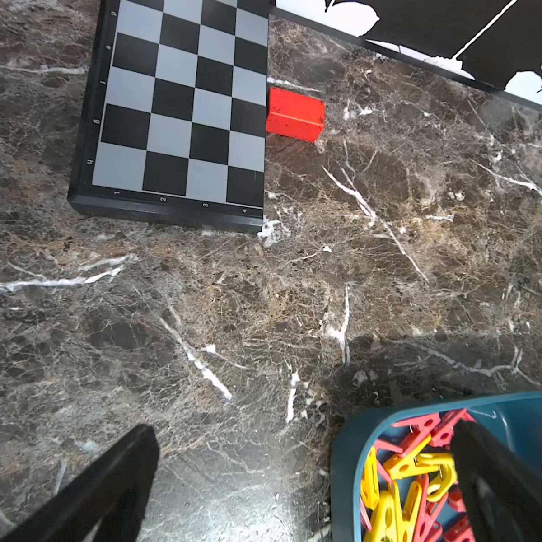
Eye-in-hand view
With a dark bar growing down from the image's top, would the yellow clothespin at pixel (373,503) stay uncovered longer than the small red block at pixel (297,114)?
yes
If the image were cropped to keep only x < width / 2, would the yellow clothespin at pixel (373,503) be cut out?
yes
